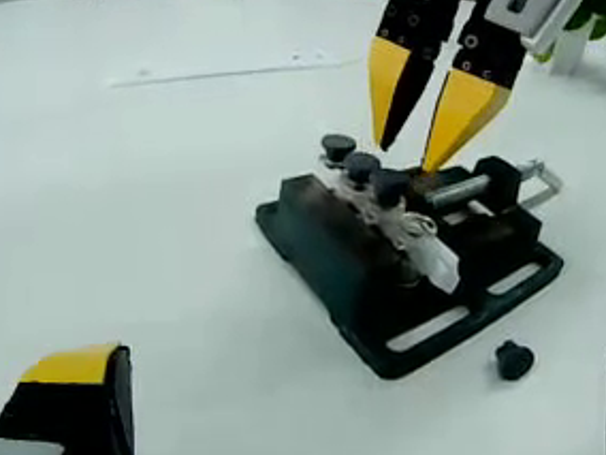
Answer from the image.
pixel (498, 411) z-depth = 0.183 meters
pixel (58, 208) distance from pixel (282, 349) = 0.177 meters
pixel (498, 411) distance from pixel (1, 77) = 0.585 meters
